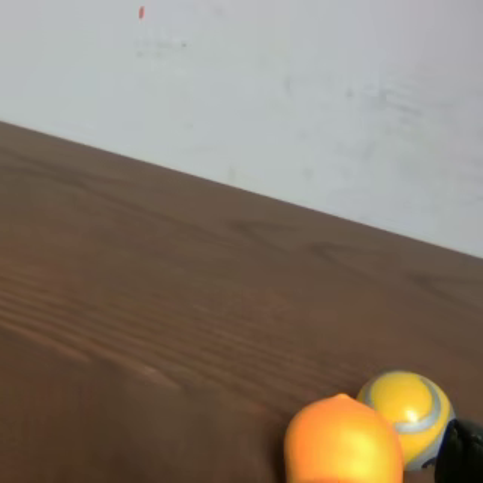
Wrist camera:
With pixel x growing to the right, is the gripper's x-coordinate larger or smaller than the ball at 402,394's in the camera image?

Smaller.

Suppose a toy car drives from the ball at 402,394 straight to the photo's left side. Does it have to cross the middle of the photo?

Yes.

